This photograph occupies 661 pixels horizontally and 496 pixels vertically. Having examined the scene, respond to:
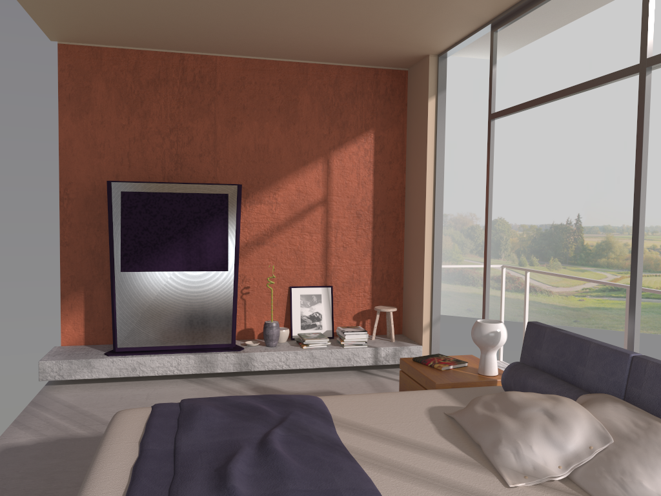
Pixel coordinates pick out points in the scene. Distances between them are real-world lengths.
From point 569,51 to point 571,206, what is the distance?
5548mm

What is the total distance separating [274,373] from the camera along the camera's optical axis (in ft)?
18.6

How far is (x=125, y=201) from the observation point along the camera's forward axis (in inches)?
205

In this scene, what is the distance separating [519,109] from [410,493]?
3160 mm

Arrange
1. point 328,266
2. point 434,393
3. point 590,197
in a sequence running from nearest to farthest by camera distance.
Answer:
point 434,393 < point 328,266 < point 590,197

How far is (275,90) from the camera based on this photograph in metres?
5.86

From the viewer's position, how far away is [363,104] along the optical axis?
6.08 meters

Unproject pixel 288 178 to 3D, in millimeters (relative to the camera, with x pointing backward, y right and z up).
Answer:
(-5945, -432, 721)

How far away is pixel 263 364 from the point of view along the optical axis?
5407 mm

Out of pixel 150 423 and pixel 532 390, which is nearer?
pixel 150 423

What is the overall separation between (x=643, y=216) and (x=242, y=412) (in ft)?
7.73

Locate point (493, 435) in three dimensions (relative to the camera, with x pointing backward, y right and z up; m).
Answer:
(-2.40, 0.68, -0.79)

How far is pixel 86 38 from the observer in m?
5.26

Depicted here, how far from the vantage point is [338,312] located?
242 inches

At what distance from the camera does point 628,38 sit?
19683 mm

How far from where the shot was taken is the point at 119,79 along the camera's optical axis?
551cm

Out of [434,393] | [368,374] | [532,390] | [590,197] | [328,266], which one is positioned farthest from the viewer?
[590,197]

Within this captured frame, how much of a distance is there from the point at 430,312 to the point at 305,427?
334 centimetres

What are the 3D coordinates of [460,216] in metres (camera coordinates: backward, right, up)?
(-22.50, 5.11, 1.26)

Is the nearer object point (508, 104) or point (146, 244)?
point (146, 244)

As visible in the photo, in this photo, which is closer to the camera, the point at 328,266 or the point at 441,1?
the point at 441,1

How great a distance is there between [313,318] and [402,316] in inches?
40.2

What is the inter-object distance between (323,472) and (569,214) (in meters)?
20.6
